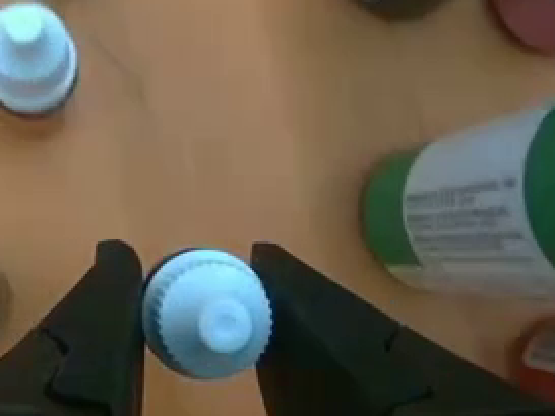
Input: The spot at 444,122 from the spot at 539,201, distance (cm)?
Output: 6.3 centimetres
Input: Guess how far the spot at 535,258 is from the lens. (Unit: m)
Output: 0.120 metres
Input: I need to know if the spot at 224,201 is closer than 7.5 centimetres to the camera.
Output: nope
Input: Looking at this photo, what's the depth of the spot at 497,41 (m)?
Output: 0.180 metres
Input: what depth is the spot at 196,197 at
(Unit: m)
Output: 0.152 metres
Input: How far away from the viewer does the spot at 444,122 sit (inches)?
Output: 6.8 inches
